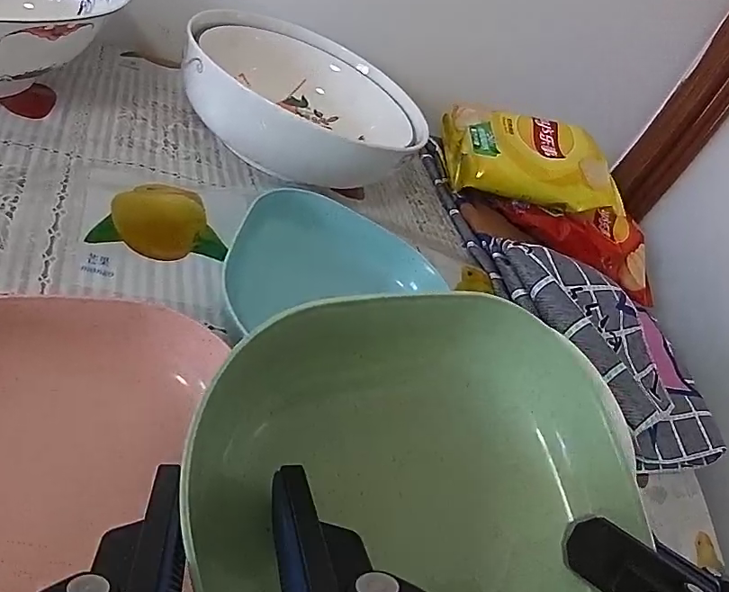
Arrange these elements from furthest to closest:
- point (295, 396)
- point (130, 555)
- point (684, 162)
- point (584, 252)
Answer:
point (684, 162) → point (584, 252) → point (295, 396) → point (130, 555)

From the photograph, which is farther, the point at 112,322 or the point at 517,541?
the point at 112,322

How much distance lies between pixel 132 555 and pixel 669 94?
82.4 cm

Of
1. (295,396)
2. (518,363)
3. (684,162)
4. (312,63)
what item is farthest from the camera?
(684,162)

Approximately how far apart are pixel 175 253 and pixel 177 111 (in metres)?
0.162

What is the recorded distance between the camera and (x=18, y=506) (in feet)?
0.525

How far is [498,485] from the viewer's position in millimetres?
165

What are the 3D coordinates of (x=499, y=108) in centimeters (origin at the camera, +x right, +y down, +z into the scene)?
(16.5, -21.7, 61.2)

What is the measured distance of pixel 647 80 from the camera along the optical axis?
2.093 ft

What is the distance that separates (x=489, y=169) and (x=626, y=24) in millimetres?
314

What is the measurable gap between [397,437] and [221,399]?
5.8 cm

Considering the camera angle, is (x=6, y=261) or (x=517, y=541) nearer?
(x=517, y=541)

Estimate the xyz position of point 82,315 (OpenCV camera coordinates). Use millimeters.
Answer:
(-114, 7, 205)

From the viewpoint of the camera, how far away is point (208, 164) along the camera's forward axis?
36.0 cm

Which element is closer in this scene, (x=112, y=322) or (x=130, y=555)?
(x=130, y=555)

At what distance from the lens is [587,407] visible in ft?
0.570

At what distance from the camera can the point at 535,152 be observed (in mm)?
511

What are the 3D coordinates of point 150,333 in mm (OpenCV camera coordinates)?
(-89, 15, 220)

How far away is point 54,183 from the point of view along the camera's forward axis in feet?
0.885

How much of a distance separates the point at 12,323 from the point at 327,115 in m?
0.345

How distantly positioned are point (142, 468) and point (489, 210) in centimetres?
43.2

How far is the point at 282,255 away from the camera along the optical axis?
32.0 centimetres

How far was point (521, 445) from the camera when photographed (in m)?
0.175
